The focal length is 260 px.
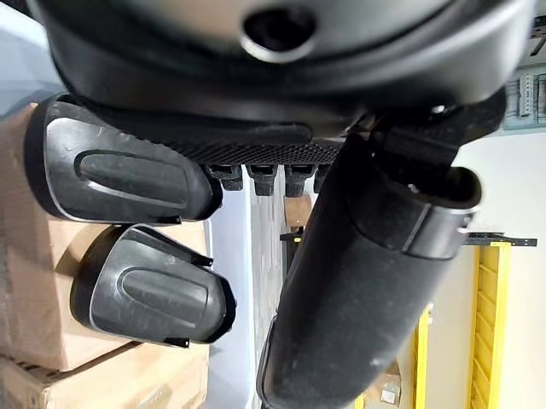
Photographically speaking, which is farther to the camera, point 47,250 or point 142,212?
point 142,212

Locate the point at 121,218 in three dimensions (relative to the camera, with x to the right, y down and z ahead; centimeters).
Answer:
(-21.0, 0.5, 33.3)

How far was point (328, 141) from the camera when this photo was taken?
8.2 centimetres

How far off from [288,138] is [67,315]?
0.359 m

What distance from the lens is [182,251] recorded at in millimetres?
422

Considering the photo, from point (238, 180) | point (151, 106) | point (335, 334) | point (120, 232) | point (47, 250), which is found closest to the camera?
point (151, 106)

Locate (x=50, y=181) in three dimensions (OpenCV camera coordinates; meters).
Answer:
(-0.242, -0.035, 0.267)

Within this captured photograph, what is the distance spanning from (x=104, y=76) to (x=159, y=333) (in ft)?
1.339

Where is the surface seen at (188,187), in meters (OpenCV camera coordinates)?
(-0.160, -0.045, 0.432)

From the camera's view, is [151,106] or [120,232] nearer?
[151,106]

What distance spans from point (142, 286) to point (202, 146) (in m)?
0.350

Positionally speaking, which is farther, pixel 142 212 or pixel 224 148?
pixel 142 212

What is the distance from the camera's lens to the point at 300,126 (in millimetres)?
65

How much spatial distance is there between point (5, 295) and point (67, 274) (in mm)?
86

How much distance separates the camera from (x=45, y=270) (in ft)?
0.929

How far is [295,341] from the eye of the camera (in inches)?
3.64

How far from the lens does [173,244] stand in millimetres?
402

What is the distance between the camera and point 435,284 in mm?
77

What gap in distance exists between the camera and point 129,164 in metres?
0.340

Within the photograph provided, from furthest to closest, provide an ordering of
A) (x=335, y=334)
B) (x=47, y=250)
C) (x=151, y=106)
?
(x=47, y=250) → (x=335, y=334) → (x=151, y=106)

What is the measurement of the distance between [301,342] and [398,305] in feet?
0.118

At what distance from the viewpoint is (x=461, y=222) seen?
6.5 centimetres

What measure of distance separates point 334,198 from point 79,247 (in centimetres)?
34.7
